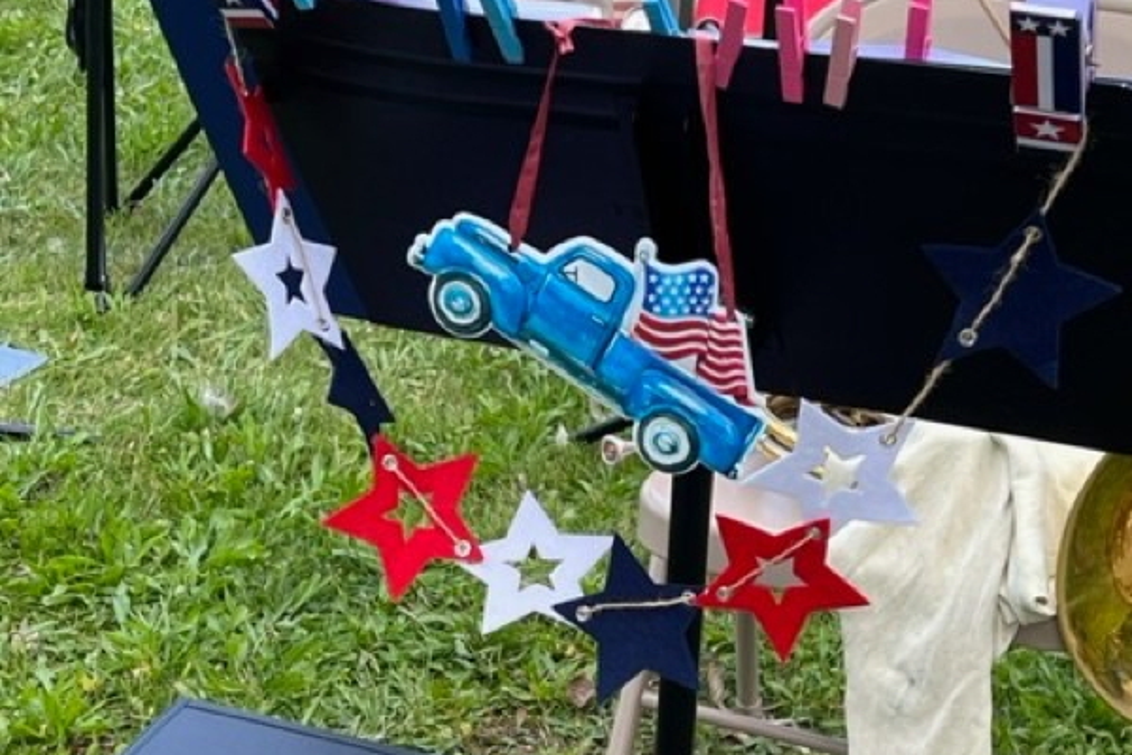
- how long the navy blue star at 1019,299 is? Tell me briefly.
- The maximum extent of the navy blue star at 1019,299 is roughly 10 cm.
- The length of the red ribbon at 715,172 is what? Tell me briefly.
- At full length, the red ribbon at 715,172 measures close to 14 cm.
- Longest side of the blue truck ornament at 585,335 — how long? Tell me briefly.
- From one end to the other, the blue truck ornament at 585,335 is roughly 21 cm.
